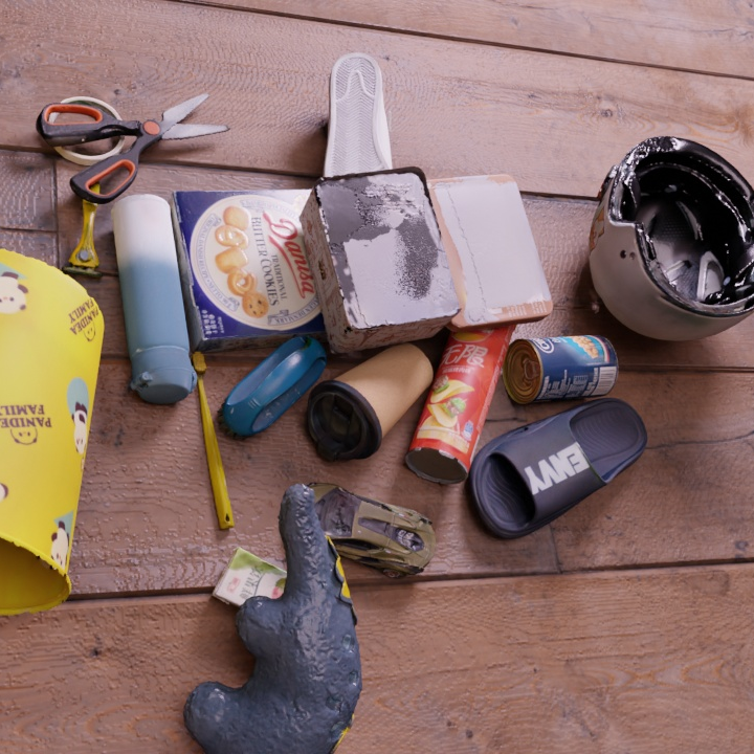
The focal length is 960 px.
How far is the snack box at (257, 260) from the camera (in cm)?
106.5
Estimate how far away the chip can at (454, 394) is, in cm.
107.0
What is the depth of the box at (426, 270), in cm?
104.3
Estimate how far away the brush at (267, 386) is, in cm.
99.9
